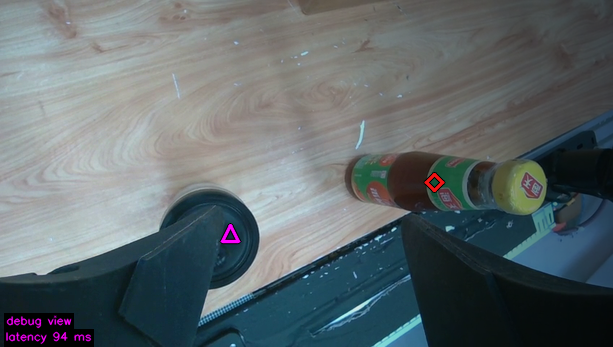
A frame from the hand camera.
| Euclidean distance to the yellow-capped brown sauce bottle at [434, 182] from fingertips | 4.7 inches. |
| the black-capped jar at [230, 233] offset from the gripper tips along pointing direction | 0.6 inches. |
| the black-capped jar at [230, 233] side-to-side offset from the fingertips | Left 2.0 inches. |
